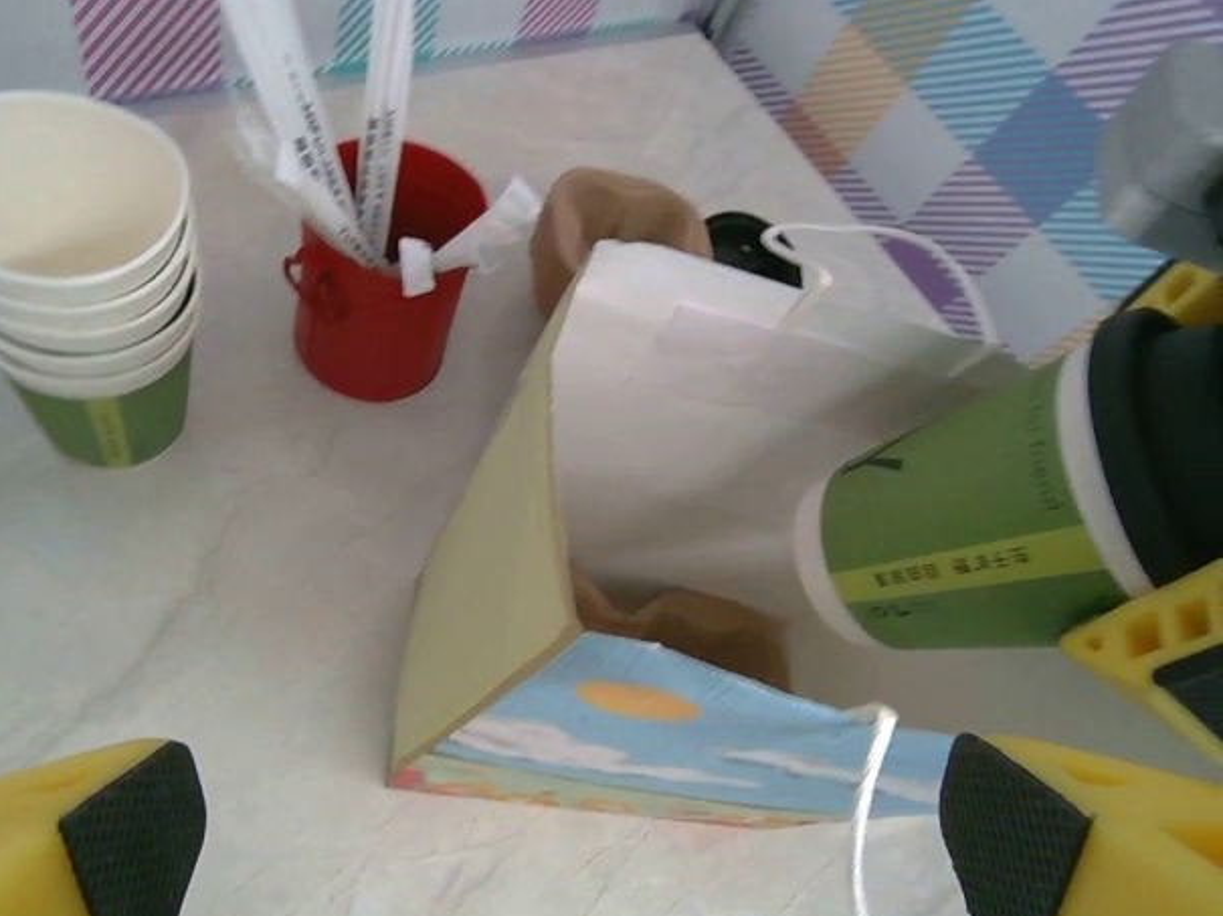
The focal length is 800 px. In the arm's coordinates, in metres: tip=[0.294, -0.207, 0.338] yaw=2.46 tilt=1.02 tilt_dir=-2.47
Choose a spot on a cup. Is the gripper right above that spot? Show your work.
Cup: pixel (951, 534)
Spot straight below the gripper: (328, 898)
Offset right in the image ≈ 0.130 m
Offset up in the image ≈ 0.077 m
Image right, in the arm's axes = (cos(yaw), sin(yaw)) = (cos(2.46), sin(2.46)) = (-0.777, 0.630)
Image up, in the arm's axes = (-sin(yaw), cos(yaw)) = (-0.630, -0.777)
Move = offset right × image right + offset up × image up = 0.130 × (-0.777, 0.630) + 0.077 × (-0.630, -0.777) = (-0.150, 0.022) m
Goal = tip + move = (0.294, -0.207) + (-0.150, 0.022) = (0.144, -0.185) m
Length of the move = √((-0.150)² + 0.022²) = 0.152 m
Lined up (within 0.02 m)? 0.152 ≥ 0.02, so no
